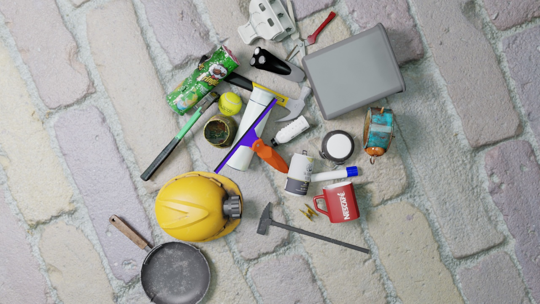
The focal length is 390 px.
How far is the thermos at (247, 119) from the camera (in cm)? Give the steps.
Opposite edges: (265, 90), (235, 169)
Physical size across the line of sight ≈ 23.2 cm
Size in the image = √((265 - 235)² + (169 - 90)²) = 85 px
Distance = focal length · physical size / size in the image = 390 · 23.2 / 85 = 106.4 cm
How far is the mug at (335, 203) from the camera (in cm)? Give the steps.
Opposite edges: (314, 208), (355, 198)
Physical size across the line of sight ≈ 11.7 cm
Size in the image = √((355 - 314)² + (208 - 198)²) = 42 px
Distance = focal length · physical size / size in the image = 390 · 11.7 / 42 = 108.6 cm
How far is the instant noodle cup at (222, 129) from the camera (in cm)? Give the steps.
Opposite edges: (203, 130), (237, 130)
Physical size across the line of sight ≈ 9.2 cm
Size in the image = 237 - 203 = 34 px
Distance = focal length · physical size / size in the image = 390 · 9.2 / 34 = 105.5 cm
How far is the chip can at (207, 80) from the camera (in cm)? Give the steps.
Opposite edges: (170, 107), (231, 52)
Physical size across the line of sight ≈ 22.5 cm
Size in the image = √((231 - 170)² + (107 - 52)²) = 82 px
Distance = focal length · physical size / size in the image = 390 · 22.5 / 82 = 107.0 cm
